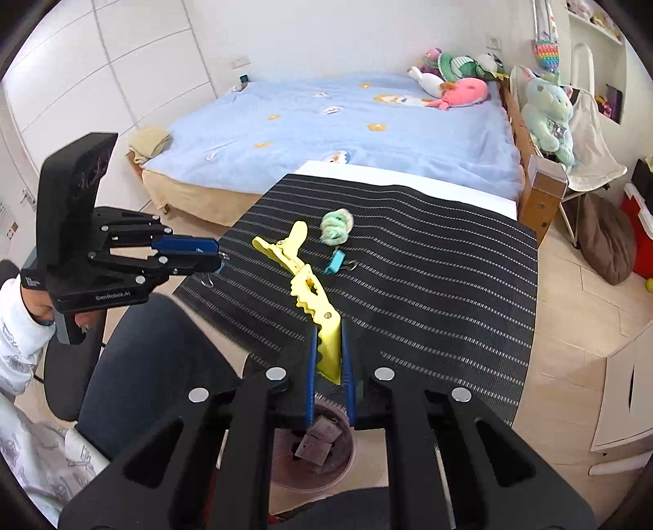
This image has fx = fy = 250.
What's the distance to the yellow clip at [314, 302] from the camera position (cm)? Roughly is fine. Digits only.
12
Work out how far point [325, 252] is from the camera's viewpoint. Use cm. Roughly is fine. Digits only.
30
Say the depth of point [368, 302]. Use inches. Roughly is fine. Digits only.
10
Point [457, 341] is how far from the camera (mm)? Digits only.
198
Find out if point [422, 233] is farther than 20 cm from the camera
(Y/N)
Y
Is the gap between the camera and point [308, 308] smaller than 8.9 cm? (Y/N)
N
